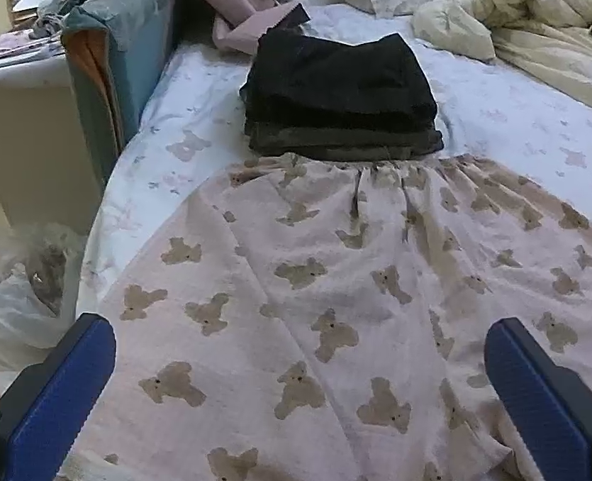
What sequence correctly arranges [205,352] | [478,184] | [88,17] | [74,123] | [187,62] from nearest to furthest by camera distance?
[205,352], [88,17], [478,184], [74,123], [187,62]

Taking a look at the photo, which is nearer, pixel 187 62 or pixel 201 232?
pixel 201 232

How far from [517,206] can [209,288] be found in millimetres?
385

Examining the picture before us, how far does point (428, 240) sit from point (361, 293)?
4.27 inches

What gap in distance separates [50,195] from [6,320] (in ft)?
0.916

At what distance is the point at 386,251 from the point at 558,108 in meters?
0.624

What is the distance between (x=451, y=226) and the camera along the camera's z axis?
45.2 cm

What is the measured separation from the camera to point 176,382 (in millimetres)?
300

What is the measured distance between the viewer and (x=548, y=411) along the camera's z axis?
0.075m

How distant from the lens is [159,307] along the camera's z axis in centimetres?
36.5

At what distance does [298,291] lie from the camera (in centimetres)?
39.3

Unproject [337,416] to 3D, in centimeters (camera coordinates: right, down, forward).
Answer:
(2.9, 12.5, 29.0)

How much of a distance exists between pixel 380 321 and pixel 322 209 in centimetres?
16.2

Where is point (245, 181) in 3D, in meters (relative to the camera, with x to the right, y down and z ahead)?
(-0.061, -0.071, 0.526)

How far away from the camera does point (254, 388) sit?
0.308 metres

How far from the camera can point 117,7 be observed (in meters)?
0.493

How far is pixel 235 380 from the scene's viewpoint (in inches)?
12.31

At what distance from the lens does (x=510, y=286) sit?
1.318 ft

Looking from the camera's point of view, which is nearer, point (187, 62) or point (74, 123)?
point (74, 123)

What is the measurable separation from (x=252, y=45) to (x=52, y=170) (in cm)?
49.6

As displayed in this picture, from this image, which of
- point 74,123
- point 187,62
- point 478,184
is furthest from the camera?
point 187,62

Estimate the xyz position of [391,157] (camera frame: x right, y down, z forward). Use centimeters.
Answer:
(13.0, -11.2, 57.7)

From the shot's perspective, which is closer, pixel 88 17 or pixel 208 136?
pixel 88 17
